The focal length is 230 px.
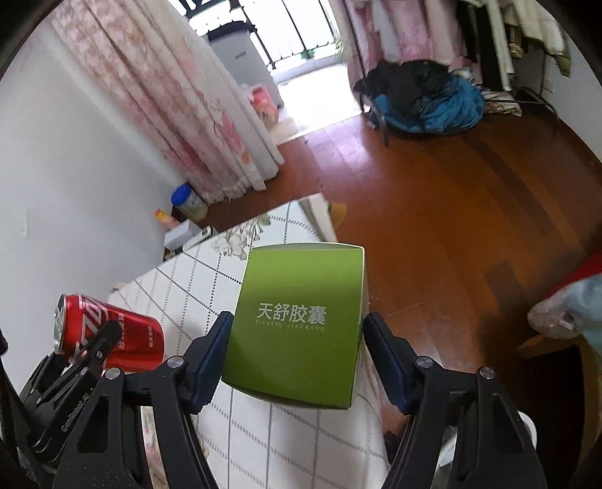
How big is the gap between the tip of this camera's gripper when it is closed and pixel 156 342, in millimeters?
141

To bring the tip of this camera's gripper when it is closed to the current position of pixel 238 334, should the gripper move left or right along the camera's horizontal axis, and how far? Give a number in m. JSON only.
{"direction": "left", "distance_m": 0.028}

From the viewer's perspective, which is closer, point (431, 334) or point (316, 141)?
point (431, 334)

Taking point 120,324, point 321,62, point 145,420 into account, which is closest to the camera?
point 120,324

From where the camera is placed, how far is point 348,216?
2.723 feet

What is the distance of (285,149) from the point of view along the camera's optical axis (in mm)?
1171

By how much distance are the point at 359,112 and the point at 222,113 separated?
78.9 centimetres

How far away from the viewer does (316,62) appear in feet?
5.732

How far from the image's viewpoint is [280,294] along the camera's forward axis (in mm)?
103

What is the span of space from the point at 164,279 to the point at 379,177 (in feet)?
2.732

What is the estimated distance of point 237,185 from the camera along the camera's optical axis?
43.38 inches

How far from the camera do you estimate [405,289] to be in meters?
0.640

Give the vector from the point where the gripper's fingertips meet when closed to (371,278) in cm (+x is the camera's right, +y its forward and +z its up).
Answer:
(22.3, 56.6, -3.4)

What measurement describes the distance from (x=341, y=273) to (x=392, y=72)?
1.123 metres

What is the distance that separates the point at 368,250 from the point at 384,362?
692 mm

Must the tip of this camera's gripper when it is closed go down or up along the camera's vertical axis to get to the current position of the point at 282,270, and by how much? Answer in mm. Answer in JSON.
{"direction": "up", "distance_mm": 30}

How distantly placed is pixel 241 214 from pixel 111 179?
2.200 ft

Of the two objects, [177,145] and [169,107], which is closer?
[169,107]

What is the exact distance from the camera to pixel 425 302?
60.0 centimetres

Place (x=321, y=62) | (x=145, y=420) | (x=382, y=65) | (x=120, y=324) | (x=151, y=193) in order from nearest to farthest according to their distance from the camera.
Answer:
(x=120, y=324) → (x=145, y=420) → (x=382, y=65) → (x=151, y=193) → (x=321, y=62)

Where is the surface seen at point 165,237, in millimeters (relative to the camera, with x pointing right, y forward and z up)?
(-668, 1024, 95)

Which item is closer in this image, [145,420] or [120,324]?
[120,324]

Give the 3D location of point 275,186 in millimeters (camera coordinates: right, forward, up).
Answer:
(-111, 1051, 327)

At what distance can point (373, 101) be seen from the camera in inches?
34.08

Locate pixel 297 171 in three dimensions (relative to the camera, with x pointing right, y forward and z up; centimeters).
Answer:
(-0.8, 104.5, 39.8)

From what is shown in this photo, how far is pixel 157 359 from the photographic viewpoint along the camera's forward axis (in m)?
0.165

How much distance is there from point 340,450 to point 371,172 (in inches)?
36.85
